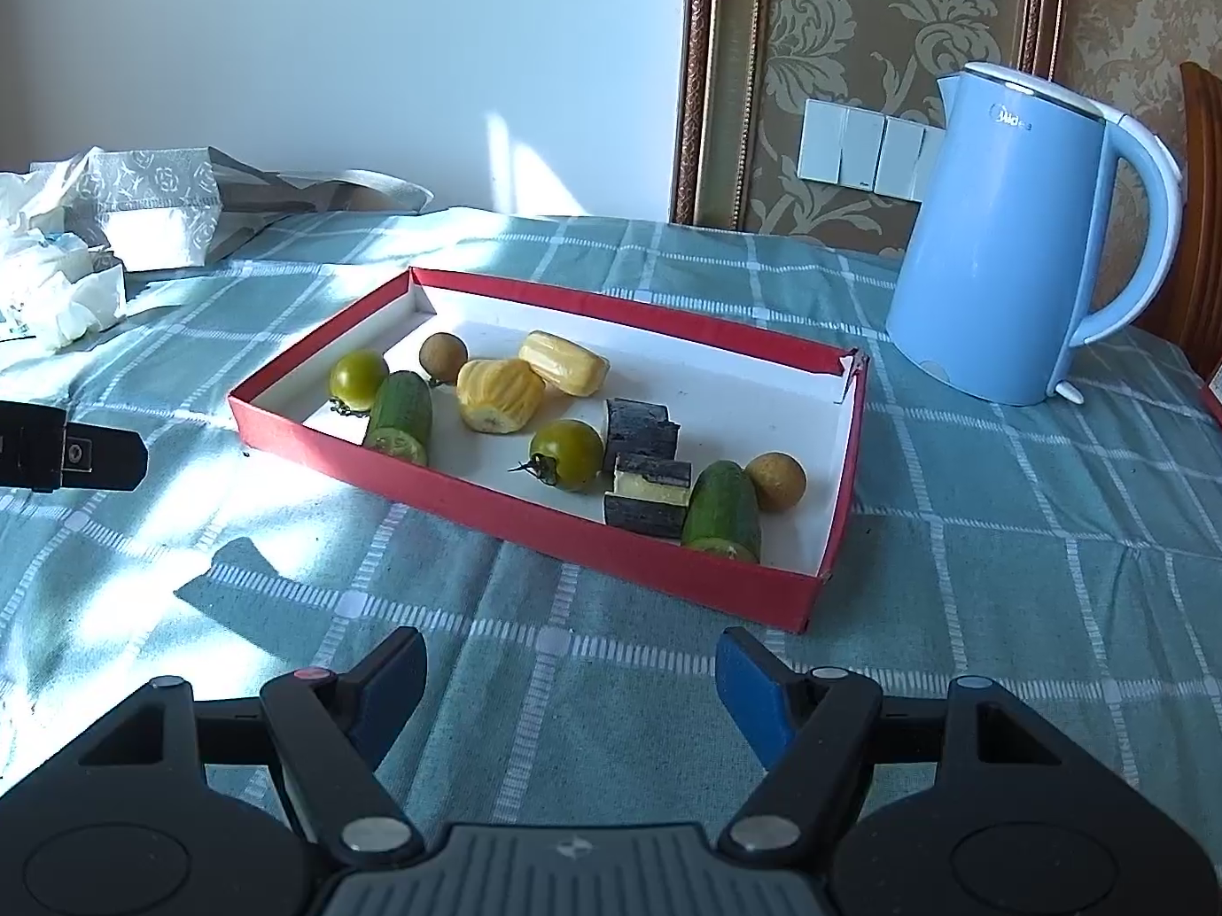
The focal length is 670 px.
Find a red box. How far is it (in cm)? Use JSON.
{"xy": [698, 364], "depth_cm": 40.6}
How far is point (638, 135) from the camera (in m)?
0.703
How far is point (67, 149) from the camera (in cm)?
78.5
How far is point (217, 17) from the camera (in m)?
0.645
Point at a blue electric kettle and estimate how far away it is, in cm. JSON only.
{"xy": [999, 273], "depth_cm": 37.0}
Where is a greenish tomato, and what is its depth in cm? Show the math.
Position in the image: (358, 372)
Endpoints: (342, 406), (370, 350)
Span in the image = sqrt((370 - 342)**2 + (406 - 350)**2) = 63 px
True span ~ 3.5 cm
Distance from the camera = focal length * true span / span in the image = 670 * 3.5 / 63 = 37.2 cm
